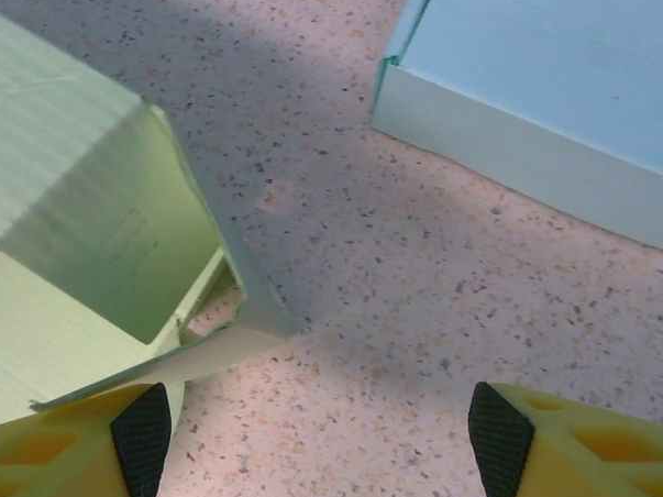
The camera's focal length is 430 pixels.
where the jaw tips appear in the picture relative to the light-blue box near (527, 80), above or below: below
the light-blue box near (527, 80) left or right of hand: right
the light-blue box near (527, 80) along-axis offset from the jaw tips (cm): 9.0
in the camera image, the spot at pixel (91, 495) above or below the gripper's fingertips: below
